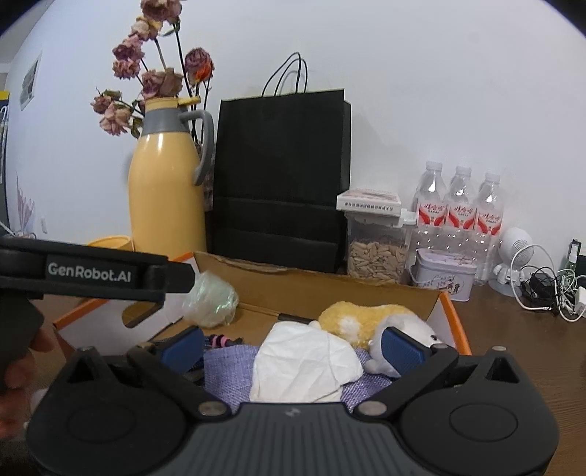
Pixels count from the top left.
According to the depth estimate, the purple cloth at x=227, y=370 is 8 inches from the camera.
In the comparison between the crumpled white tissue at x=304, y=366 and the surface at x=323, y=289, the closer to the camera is the crumpled white tissue at x=304, y=366.
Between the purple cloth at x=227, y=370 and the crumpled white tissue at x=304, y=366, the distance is 2 inches.
